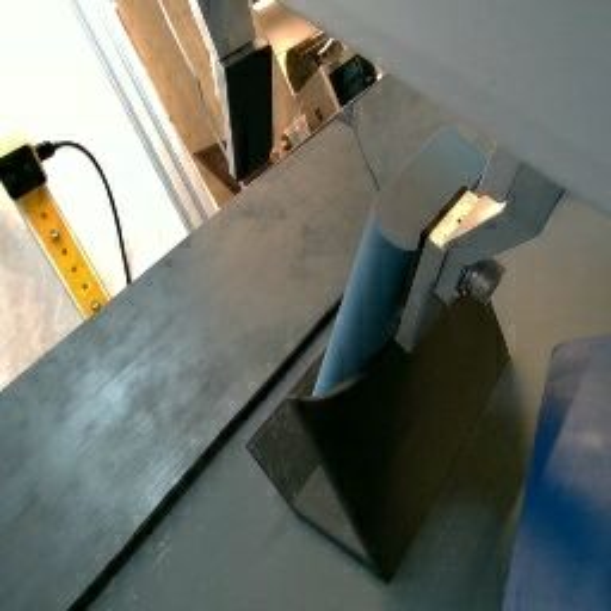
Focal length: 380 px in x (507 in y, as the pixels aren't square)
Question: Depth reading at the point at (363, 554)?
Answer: Around 7 inches.

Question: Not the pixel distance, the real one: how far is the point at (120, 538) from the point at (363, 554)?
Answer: 9 inches

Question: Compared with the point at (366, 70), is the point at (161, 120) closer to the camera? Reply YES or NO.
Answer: YES.

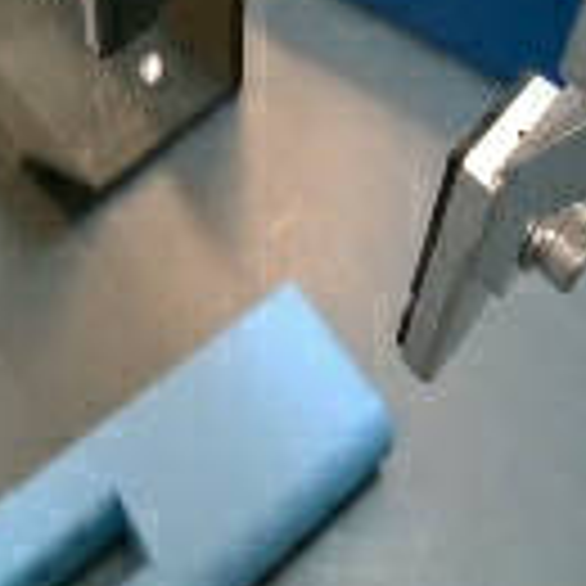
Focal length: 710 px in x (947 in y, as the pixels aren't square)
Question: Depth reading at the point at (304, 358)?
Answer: Around 9 inches.

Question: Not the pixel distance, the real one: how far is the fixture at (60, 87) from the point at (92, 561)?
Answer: 6 inches

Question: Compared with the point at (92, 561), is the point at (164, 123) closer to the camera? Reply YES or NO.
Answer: NO.

